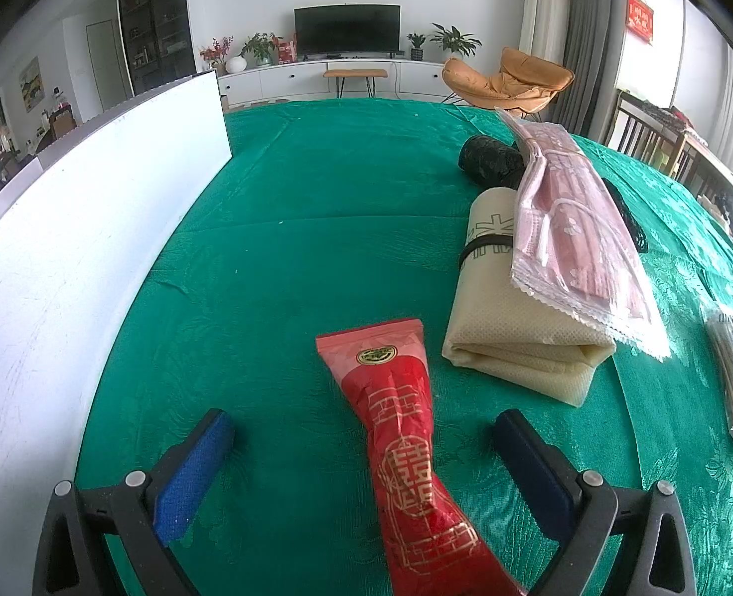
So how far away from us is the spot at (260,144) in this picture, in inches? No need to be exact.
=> ~11 inches
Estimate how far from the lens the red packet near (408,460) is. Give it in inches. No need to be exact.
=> ~3 inches
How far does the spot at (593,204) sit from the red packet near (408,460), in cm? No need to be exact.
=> ~14 centimeters
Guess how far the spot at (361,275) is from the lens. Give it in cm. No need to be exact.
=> ~15 centimeters
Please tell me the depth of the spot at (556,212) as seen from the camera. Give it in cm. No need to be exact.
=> ~11 centimeters
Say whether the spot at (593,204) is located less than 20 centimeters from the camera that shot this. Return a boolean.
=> true
